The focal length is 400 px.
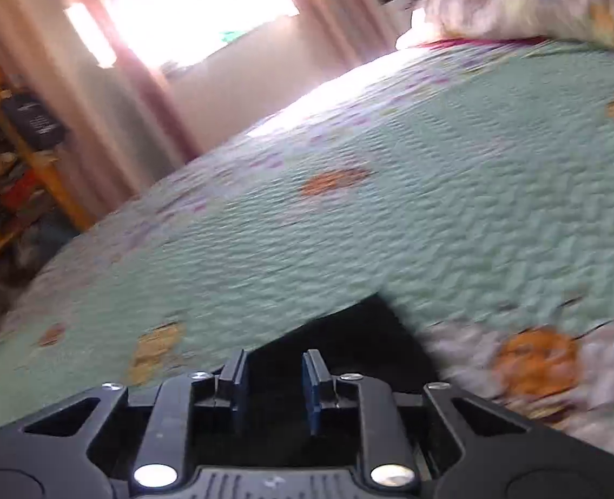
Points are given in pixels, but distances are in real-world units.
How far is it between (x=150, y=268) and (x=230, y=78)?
1.83 metres

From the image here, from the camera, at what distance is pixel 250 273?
1.364 feet

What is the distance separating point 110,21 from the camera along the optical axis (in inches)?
71.34

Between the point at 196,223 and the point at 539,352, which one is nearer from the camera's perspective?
the point at 539,352

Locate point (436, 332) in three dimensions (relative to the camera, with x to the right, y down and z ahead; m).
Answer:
(0.076, 0.048, 0.227)

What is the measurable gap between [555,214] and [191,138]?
7.034 feet

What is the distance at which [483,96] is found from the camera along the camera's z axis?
491mm

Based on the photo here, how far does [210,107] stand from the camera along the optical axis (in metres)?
2.18

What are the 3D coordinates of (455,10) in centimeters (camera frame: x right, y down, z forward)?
(39.9, -62.8, 87.9)

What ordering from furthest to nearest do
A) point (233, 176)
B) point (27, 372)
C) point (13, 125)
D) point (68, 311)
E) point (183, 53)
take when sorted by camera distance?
point (183, 53), point (13, 125), point (233, 176), point (68, 311), point (27, 372)

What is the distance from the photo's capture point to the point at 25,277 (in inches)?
78.49

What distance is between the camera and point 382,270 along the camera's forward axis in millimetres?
303

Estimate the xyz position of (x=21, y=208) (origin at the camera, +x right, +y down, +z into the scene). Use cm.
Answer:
(-161.5, -25.0, 188.7)

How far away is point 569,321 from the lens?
0.18 m

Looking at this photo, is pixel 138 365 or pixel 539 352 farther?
pixel 138 365

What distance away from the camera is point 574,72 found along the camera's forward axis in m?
0.41

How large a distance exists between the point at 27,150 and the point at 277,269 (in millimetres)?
2113

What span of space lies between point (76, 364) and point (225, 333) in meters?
0.28

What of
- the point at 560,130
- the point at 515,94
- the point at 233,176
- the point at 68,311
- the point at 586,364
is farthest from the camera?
the point at 233,176

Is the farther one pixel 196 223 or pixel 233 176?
pixel 233 176

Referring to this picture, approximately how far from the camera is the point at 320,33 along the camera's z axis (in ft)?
6.52

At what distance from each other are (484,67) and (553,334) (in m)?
0.58

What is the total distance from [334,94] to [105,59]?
160.0cm
